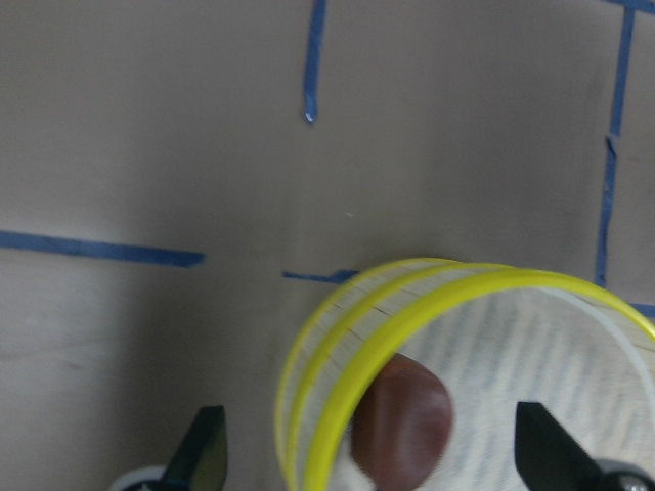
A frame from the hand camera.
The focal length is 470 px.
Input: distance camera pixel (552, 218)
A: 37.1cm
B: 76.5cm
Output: A
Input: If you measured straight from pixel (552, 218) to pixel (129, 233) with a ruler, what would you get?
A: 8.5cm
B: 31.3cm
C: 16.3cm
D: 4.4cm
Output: B
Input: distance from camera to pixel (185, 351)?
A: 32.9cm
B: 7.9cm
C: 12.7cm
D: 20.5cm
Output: A
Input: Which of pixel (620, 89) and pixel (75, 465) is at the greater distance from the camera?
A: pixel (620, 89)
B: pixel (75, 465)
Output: A
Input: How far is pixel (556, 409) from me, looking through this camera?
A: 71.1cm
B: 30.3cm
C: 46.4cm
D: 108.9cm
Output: B
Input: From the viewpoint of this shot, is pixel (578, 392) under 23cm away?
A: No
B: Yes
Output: A
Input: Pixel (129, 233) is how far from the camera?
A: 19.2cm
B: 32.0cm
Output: B
